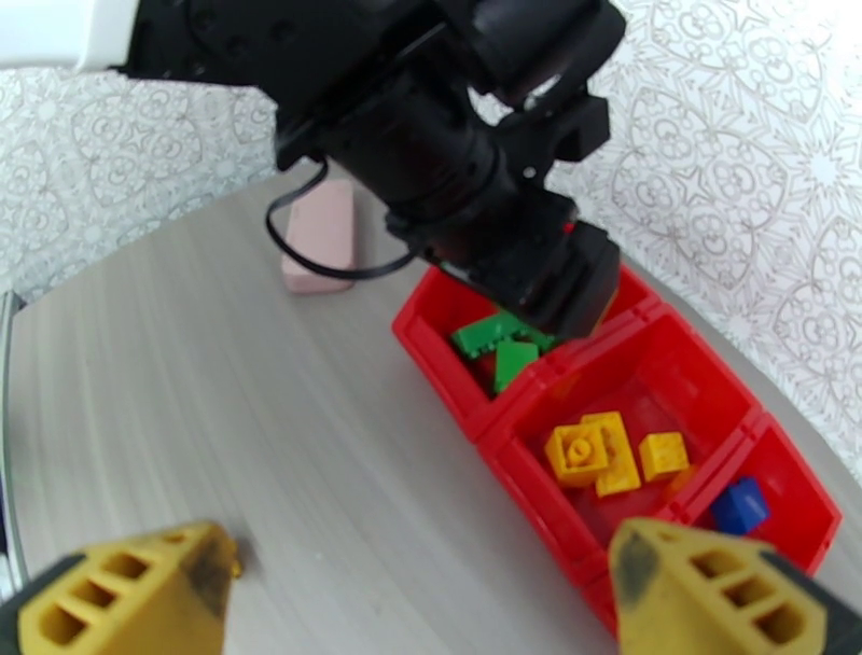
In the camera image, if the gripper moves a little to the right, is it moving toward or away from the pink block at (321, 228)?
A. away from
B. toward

A. away from

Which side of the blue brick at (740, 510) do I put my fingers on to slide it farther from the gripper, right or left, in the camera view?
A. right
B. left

B. left

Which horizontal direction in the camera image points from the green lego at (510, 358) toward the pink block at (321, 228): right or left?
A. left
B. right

A. left

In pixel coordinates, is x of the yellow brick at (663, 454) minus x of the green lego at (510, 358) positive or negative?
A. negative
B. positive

B. positive

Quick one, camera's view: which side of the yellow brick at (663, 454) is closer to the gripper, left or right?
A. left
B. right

A. left

